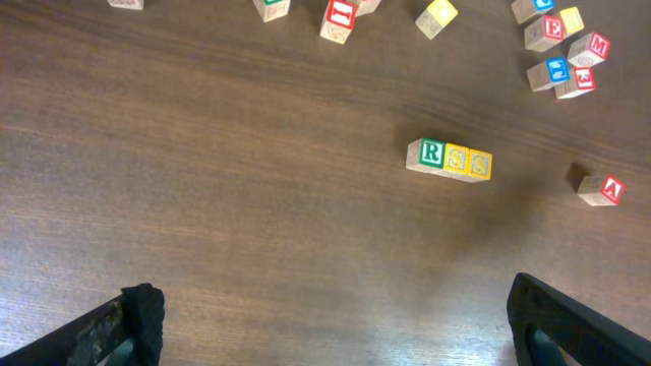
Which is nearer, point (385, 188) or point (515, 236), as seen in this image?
point (385, 188)

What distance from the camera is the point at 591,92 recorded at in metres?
0.463

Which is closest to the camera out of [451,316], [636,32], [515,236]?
[451,316]

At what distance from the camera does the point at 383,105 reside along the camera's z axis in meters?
0.386

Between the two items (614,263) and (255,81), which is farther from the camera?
(614,263)

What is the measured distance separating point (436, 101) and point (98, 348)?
40.5 cm

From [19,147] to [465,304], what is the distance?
1.580ft

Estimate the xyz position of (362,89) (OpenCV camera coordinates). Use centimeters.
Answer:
(4.2, -10.9, 38.1)

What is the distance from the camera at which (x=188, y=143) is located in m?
0.331

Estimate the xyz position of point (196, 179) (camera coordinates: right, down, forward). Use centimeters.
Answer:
(-12.9, -0.5, 32.9)

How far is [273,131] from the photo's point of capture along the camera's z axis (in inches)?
13.87

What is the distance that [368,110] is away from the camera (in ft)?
1.248

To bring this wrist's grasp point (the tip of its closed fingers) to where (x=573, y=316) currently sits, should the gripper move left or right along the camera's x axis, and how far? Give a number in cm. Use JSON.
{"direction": "right", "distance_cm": 5.4}

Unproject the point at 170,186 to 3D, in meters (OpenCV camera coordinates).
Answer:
(-0.153, 0.002, 0.323)

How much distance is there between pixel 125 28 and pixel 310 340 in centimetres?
36.8

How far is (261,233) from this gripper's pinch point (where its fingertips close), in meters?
0.252

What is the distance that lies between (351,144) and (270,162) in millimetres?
93

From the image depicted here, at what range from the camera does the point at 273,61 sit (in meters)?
0.360

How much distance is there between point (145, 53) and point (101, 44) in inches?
1.62

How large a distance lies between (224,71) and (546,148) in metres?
0.415

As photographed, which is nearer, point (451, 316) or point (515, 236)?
point (451, 316)

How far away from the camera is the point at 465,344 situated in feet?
1.241

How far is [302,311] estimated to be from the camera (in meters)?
0.340

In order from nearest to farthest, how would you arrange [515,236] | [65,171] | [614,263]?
[65,171]
[515,236]
[614,263]

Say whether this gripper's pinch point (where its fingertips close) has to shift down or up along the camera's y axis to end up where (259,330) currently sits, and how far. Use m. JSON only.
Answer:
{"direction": "down", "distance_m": 0.113}

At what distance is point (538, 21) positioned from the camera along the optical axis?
1.394 feet

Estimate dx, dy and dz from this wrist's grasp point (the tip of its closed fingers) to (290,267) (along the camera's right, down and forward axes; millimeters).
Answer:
(-36, 53, 247)
